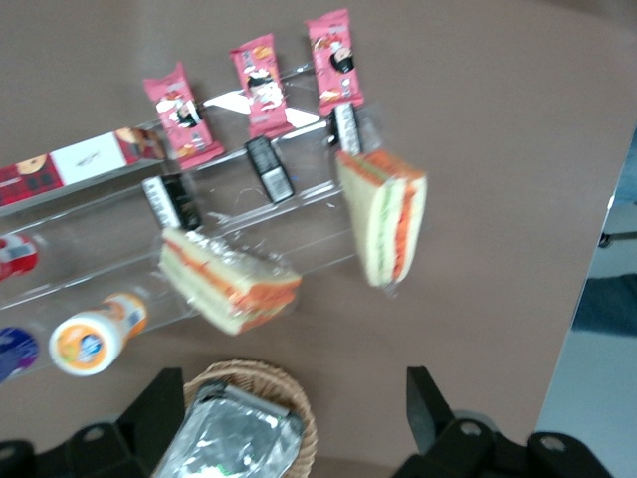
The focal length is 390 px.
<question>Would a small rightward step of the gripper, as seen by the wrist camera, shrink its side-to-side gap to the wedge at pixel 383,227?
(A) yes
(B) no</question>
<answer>A</answer>
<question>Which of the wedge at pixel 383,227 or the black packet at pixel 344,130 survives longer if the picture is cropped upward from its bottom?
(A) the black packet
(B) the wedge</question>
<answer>A</answer>
